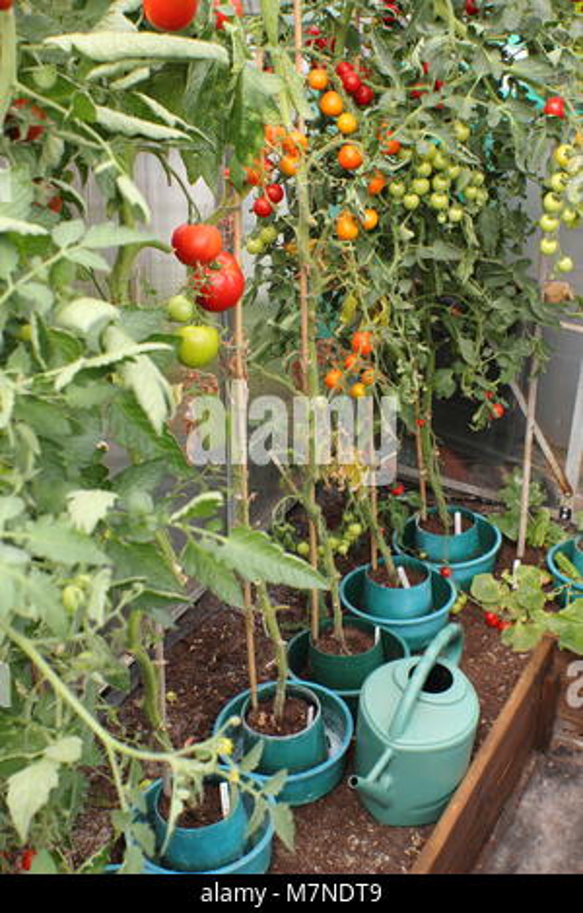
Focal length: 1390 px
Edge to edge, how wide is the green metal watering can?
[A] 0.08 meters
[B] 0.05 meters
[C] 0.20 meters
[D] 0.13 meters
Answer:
C
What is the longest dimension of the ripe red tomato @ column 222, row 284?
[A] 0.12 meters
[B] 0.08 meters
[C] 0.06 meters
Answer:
B
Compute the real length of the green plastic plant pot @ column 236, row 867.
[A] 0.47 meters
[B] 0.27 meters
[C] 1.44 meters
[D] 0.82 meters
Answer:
B
